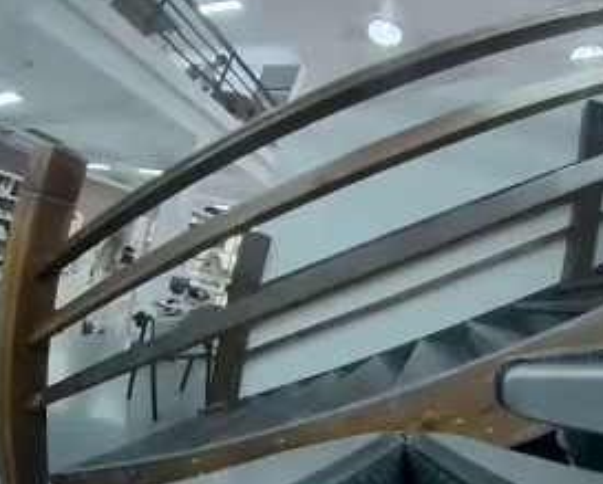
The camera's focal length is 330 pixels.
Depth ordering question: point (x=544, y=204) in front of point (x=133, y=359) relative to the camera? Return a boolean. True
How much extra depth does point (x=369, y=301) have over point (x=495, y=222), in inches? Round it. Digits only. 63
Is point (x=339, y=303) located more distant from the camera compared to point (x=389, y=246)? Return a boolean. True
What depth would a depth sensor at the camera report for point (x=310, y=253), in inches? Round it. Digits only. 98
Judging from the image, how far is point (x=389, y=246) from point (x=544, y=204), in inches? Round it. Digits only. 12
